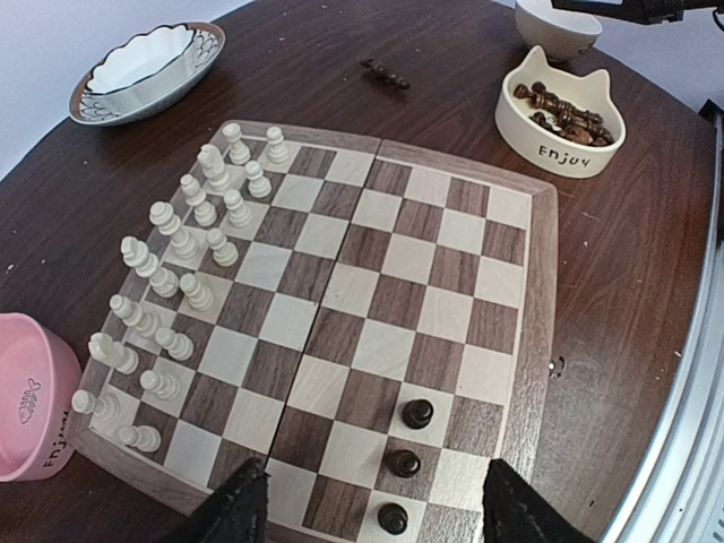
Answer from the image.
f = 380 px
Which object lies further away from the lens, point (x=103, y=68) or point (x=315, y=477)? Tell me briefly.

Point (x=103, y=68) lies farther out.

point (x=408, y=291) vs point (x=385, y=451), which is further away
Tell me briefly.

Farther: point (x=408, y=291)

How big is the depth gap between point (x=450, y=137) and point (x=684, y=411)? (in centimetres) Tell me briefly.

It's 11.1 centimeters farther away.

